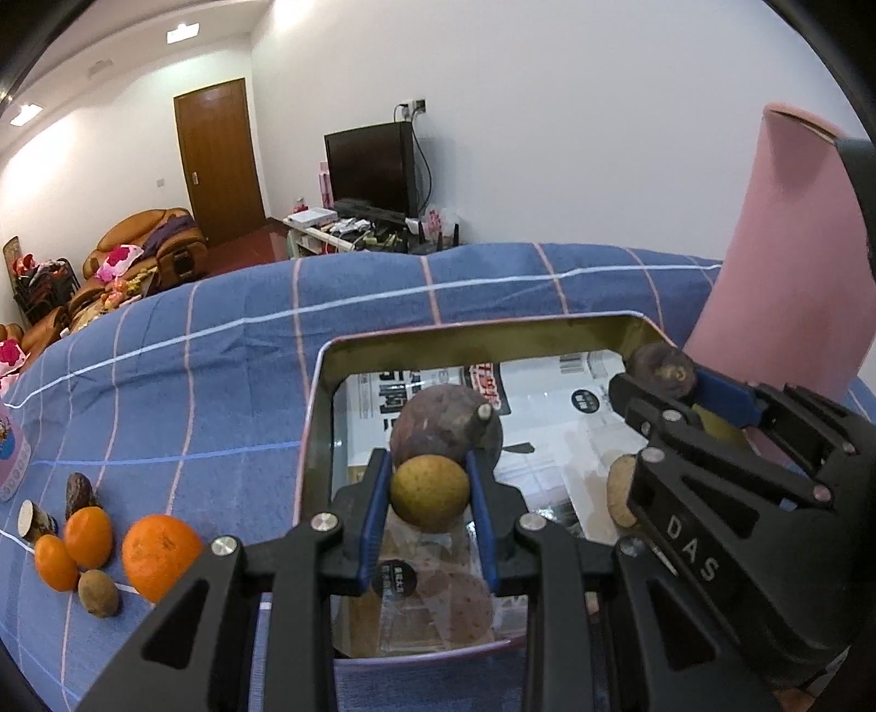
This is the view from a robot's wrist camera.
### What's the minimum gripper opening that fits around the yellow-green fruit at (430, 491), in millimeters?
Approx. 26mm.

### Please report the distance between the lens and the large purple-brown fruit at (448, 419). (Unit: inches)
Approx. 5.1in.

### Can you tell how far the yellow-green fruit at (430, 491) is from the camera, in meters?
Approx. 0.100m.

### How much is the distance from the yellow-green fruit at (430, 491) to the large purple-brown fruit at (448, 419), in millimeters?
Approx. 36mm.

